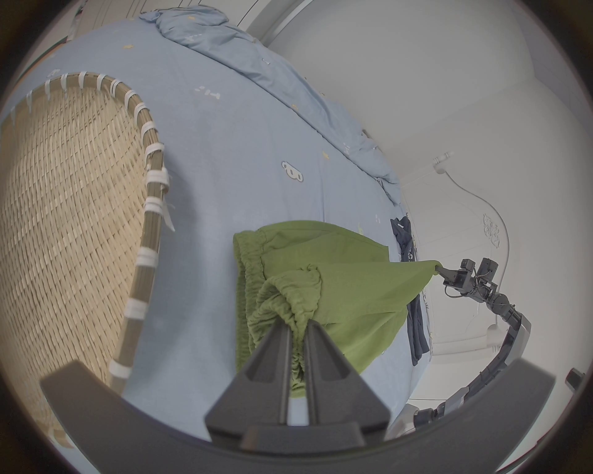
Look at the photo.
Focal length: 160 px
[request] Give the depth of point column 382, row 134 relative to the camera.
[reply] 1.36m.
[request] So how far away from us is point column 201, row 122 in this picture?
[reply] 0.19m.
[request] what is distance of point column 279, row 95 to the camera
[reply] 0.37m.
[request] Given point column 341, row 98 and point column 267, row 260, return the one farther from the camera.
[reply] Point column 341, row 98.
